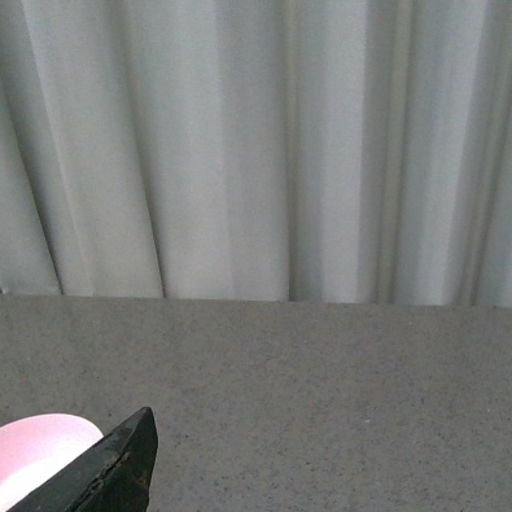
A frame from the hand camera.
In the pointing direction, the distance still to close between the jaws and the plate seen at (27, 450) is 9.6 inches.
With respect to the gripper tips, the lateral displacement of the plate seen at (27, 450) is 10.2 inches to the left.
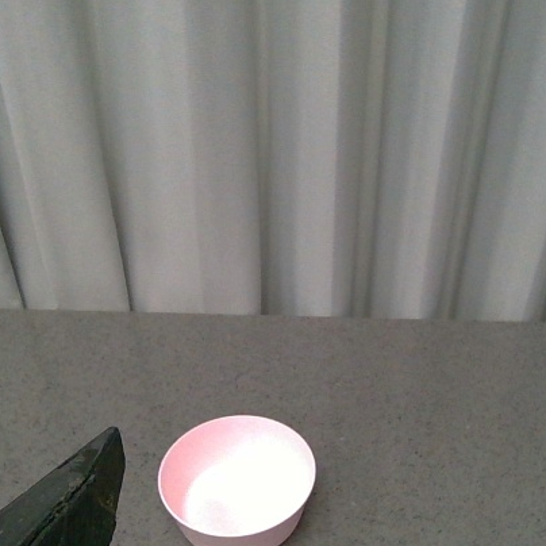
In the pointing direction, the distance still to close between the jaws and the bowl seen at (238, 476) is 10.3 inches.
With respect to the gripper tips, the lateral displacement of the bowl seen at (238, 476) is 2.2 inches to the left.
